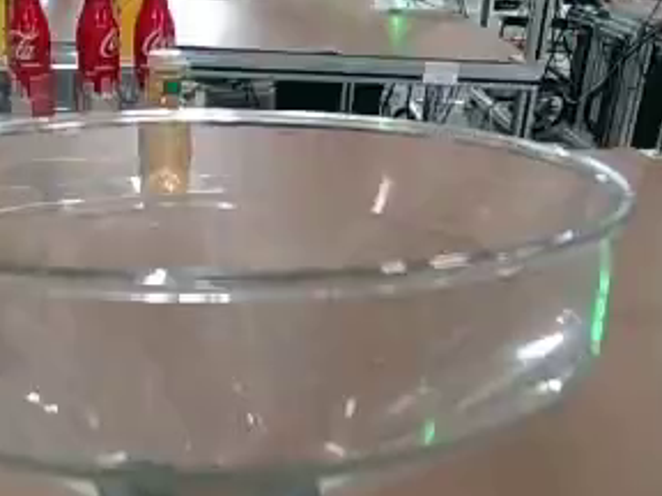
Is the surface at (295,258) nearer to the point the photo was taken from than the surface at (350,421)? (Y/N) N.
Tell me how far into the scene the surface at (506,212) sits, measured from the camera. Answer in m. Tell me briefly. It's about 0.172 metres away.
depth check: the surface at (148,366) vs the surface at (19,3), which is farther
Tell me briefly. It would be the surface at (19,3).
